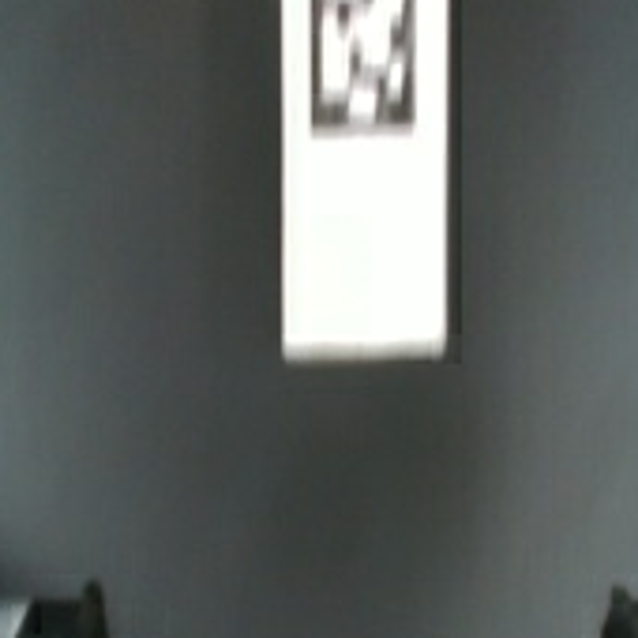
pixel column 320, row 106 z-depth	11 cm.
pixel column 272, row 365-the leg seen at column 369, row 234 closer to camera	The leg seen at column 369, row 234.
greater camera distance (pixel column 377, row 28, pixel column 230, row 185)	Pixel column 230, row 185.
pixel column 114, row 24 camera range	14 cm.
